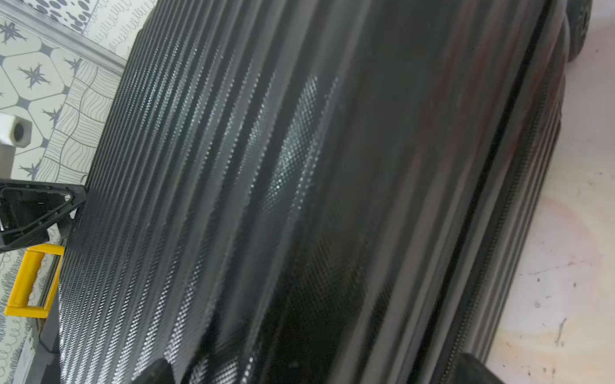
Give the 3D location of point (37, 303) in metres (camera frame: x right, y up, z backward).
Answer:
(-0.514, -0.200, -0.559)

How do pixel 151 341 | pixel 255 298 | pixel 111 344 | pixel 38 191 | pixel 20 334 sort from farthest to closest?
pixel 20 334, pixel 38 191, pixel 111 344, pixel 151 341, pixel 255 298

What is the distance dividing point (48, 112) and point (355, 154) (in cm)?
79.2

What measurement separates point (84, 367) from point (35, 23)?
72.2cm

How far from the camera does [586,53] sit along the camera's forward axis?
239mm

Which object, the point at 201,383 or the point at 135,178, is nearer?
the point at 201,383

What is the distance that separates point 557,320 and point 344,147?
0.736ft

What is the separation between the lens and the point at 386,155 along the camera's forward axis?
81 millimetres

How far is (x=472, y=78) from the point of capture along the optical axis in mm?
90

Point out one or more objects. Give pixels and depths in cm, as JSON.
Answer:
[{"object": "yellow handle", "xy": [27, 280], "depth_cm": 52.5}]

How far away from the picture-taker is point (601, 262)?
195mm

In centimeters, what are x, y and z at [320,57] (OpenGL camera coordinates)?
(0.4, 3.7, -9.0)

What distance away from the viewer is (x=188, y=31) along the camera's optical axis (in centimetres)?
19.2

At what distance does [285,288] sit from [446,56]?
2.96 inches

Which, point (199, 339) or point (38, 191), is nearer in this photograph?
point (199, 339)

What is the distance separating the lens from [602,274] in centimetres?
19.3

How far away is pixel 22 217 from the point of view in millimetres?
289

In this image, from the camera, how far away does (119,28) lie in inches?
23.46
